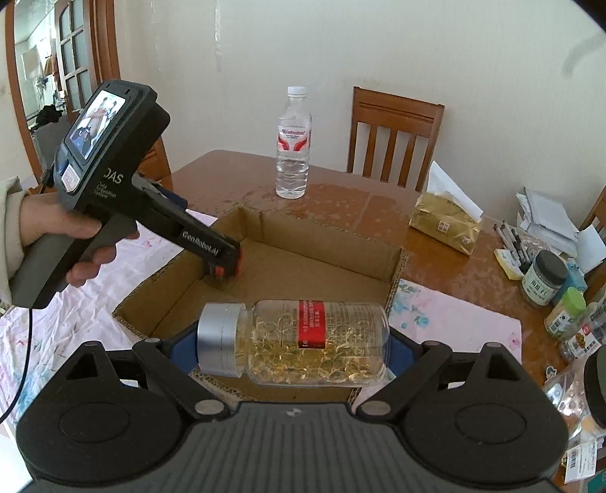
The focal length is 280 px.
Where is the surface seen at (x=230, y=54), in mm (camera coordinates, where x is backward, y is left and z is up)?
(-1141, 326, 1059)

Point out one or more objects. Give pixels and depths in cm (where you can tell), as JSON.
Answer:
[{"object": "clear capsule bottle", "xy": [295, 338]}, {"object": "box", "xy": [330, 237], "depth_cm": 38.1}]

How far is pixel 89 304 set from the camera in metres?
0.35

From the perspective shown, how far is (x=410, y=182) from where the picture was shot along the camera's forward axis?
45.21 inches

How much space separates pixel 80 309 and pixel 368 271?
0.44 meters

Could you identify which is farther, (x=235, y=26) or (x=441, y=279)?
(x=235, y=26)

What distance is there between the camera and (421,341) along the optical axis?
32.4cm

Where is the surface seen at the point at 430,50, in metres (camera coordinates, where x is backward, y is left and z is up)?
(-0.804, -0.553, 0.847)

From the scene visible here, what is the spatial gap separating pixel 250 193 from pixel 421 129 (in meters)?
0.85

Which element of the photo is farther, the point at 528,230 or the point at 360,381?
the point at 528,230

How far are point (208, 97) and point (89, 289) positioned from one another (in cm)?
139.3

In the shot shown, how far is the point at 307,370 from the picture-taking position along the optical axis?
0.11 metres

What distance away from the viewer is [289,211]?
1.742ft

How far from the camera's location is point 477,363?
0.227 ft

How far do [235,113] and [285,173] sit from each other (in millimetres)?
1080

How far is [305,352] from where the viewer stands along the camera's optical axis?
4.53 inches

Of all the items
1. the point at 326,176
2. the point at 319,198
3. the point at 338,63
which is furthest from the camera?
the point at 338,63

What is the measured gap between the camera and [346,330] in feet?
0.39
